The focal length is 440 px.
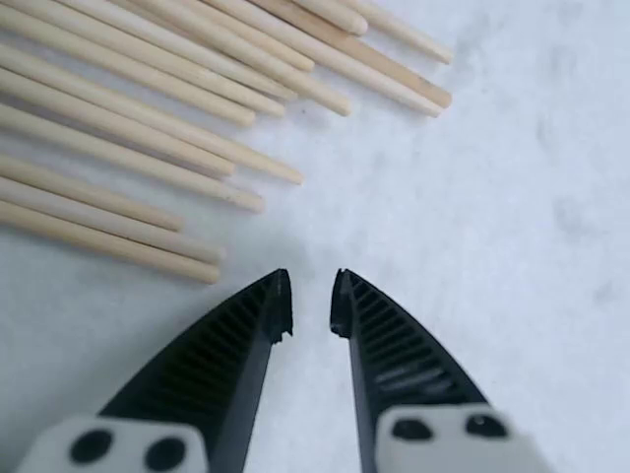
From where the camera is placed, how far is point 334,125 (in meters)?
0.152

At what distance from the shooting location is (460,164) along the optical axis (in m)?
0.165

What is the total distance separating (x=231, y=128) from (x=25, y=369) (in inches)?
3.62

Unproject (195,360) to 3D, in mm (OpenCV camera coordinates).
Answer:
(-28, 26, 96)

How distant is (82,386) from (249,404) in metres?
0.063

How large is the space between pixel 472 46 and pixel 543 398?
138 mm

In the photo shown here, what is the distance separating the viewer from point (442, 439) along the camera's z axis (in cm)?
7.4

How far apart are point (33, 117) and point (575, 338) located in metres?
0.204

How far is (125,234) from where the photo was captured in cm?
12.9

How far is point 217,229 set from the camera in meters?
0.141

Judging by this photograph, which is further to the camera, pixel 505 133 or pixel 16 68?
pixel 505 133

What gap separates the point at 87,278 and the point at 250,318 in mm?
55

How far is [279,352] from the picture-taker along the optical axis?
0.146 meters

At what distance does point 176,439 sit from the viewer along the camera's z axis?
0.072 meters

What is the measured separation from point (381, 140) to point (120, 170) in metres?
0.086

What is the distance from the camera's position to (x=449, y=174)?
0.538 feet

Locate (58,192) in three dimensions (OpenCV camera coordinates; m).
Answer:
(-0.074, -0.012, 0.125)

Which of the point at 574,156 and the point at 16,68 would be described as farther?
the point at 574,156

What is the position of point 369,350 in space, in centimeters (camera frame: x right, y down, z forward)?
(1.0, 2.6, 10.1)

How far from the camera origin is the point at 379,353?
0.100 m
